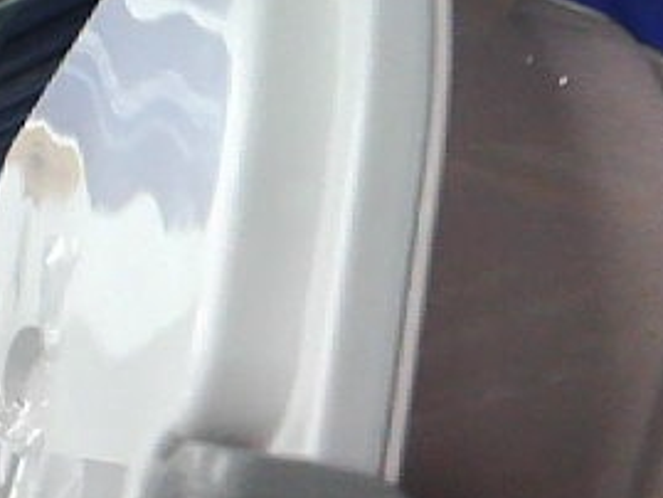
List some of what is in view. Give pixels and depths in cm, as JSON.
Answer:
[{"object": "flat white lid", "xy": [225, 139], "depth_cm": 10.5}]

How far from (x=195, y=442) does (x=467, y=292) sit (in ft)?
0.141

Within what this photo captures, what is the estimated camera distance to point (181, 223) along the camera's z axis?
11.2 cm

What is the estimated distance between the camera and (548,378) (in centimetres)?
13.9

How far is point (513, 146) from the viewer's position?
0.471ft

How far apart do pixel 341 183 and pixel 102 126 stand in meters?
0.047

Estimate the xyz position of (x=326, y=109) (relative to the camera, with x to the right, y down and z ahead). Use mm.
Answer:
(0, -12, 107)

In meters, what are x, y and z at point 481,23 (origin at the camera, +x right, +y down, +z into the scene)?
(0.017, -0.026, 0.145)

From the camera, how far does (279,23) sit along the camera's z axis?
4.11 inches

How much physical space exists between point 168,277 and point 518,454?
46mm

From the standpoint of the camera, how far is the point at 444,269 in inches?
5.20

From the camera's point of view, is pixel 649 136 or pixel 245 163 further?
pixel 649 136

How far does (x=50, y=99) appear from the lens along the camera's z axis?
7.95 inches

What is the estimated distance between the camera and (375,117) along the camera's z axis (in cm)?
11.7

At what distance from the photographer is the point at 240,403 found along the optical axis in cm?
10.6

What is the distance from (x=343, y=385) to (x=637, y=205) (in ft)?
0.217

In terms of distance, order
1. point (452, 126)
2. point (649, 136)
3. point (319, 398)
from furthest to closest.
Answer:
point (649, 136)
point (452, 126)
point (319, 398)

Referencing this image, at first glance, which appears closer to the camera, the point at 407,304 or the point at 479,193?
the point at 407,304
